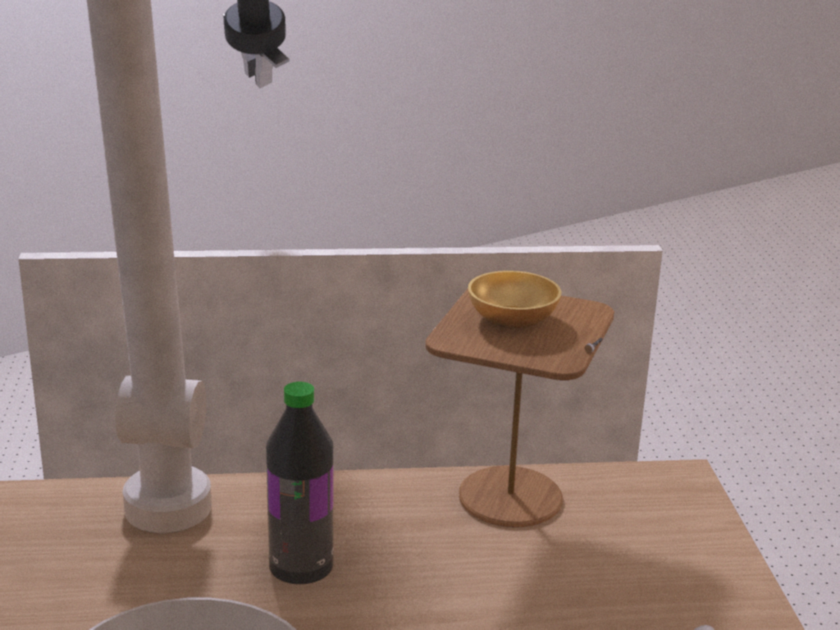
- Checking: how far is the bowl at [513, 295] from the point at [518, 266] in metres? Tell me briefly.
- The distance is about 0.34 metres.
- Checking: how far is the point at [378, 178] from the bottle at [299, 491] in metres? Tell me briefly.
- The distance is about 2.87 metres.
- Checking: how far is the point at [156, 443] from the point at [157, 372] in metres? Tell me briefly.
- The distance is about 0.09 metres.
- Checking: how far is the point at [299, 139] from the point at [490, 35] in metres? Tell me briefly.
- The distance is about 0.74 metres.
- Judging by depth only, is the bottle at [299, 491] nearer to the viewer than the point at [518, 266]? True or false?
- true
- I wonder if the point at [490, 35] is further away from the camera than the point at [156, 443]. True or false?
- true
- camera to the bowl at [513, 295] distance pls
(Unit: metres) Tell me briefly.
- About 1.41 metres.
